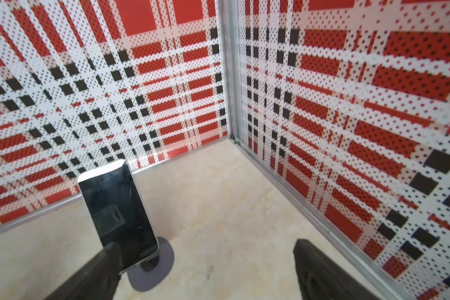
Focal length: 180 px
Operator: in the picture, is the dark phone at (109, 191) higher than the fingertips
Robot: Yes.
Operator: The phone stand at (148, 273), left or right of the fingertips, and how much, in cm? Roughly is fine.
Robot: About 10 cm to the left.
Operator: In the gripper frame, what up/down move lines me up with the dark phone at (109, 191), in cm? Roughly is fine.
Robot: It's 8 cm down in the gripper's frame.
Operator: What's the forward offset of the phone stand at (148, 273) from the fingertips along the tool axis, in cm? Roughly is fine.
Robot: Close to 13 cm.
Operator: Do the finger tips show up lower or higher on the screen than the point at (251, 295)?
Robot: In the shot, the finger tips appear higher than the point at (251, 295).
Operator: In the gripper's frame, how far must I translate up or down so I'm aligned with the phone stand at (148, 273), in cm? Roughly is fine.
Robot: You'd move 22 cm down.
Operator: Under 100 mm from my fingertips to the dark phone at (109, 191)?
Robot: No
